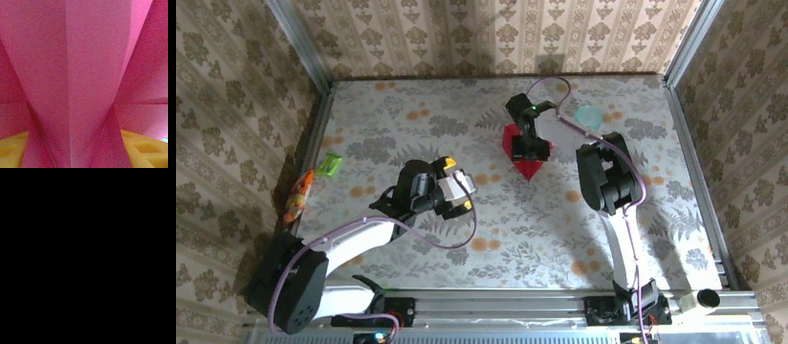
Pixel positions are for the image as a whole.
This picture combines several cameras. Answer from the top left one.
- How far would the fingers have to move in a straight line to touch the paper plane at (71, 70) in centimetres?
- 5.5 centimetres.
